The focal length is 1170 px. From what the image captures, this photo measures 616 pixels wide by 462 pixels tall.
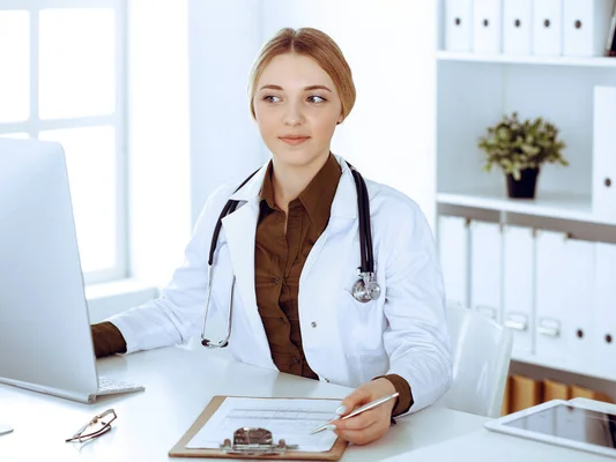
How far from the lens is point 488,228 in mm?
3307

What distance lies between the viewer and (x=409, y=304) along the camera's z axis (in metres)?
2.08

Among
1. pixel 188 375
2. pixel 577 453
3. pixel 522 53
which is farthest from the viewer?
pixel 522 53

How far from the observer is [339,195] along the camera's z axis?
2.20 meters

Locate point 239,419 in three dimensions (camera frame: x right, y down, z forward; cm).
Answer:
(-10, 29, 177)

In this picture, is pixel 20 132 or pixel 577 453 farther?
pixel 20 132

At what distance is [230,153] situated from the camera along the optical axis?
380 centimetres

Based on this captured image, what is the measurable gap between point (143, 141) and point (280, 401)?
79.7 inches

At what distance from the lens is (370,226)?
2147mm

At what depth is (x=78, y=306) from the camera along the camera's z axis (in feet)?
5.50

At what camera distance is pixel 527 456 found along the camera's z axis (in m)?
1.58

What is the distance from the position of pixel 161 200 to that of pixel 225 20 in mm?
615

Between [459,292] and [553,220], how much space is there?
415 millimetres

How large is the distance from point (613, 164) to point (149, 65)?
1505 mm

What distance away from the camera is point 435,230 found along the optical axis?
3442 millimetres

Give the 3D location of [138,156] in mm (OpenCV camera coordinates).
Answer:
(-552, -242, 3779)

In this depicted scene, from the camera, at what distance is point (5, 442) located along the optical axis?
5.69 feet

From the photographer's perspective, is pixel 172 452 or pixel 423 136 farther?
pixel 423 136

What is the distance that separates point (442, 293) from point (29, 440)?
784 millimetres

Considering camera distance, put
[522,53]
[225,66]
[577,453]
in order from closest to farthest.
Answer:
1. [577,453]
2. [522,53]
3. [225,66]

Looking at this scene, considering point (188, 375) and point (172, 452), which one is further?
point (188, 375)

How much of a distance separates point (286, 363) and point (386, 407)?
512mm

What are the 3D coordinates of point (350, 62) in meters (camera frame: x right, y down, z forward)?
(0.14, -0.53, 3.69)
